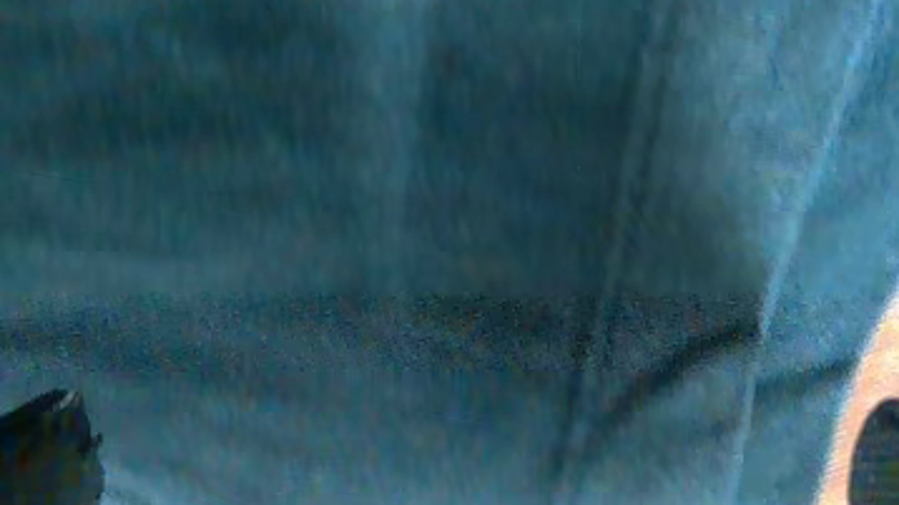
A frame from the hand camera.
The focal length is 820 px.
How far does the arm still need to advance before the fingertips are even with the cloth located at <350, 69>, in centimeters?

2.4 centimeters

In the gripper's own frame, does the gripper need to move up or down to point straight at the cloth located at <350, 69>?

up

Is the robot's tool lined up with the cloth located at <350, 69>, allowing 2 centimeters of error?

no

